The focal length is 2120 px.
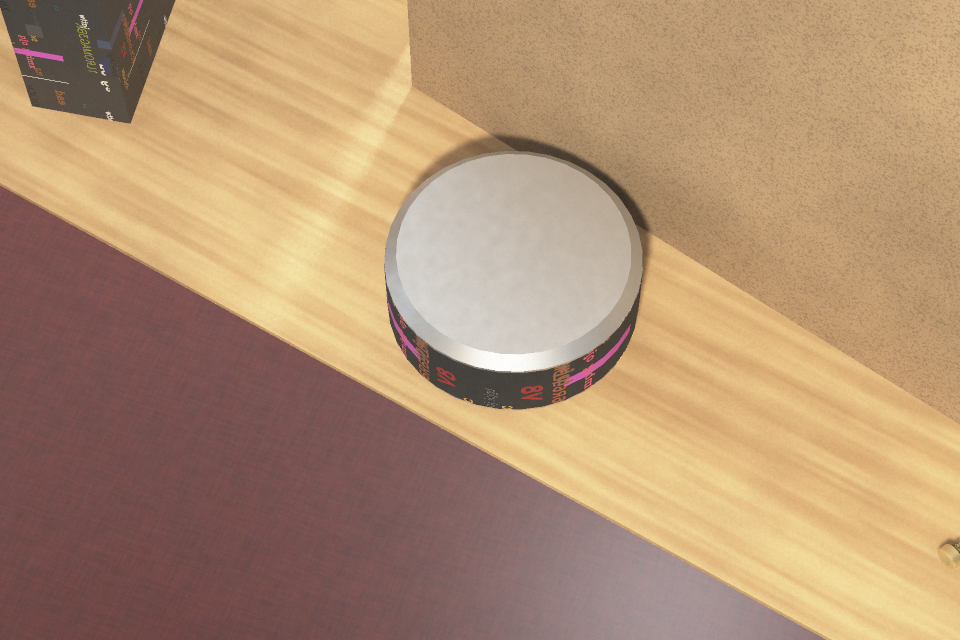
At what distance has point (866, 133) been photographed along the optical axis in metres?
0.614

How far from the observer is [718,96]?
2.127 ft

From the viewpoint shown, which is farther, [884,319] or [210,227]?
[210,227]

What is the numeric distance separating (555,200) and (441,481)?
40.56 inches

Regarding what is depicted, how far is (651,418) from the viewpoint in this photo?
70.1cm

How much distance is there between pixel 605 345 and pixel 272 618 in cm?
102.1

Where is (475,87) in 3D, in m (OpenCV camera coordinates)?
(-0.002, -0.081, 0.740)

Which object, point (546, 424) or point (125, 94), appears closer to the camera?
point (546, 424)

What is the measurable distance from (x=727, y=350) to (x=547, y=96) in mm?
105

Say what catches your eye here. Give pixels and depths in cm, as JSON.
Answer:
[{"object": "can", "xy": [513, 280], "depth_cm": 68.6}]

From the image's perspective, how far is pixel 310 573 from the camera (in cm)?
167.7

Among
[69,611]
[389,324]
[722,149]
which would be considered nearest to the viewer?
[722,149]

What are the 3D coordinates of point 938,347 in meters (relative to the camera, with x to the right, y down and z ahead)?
(0.146, 0.009, 0.673)

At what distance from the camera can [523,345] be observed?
0.674m

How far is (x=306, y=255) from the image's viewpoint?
2.404ft

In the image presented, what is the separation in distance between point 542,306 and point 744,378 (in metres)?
0.077

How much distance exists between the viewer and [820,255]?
67.7cm

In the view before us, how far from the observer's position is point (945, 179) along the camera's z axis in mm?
606
